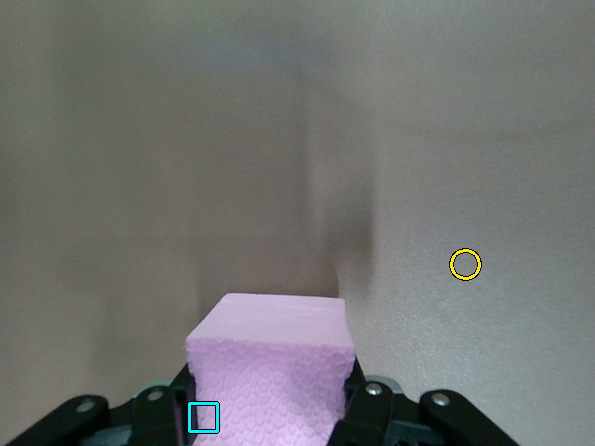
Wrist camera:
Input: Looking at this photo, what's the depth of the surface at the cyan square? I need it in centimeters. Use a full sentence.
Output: From where the picture was taken, the surface at the cyan square is about 12.4 cm away.
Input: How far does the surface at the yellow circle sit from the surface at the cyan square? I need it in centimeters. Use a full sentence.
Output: A straight line from the surface at the cyan square to the surface at the yellow circle would be 13.9 cm long.
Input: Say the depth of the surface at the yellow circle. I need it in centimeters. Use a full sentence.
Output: Looking through the camera, the surface at the yellow circle is about 18.1 cm away.
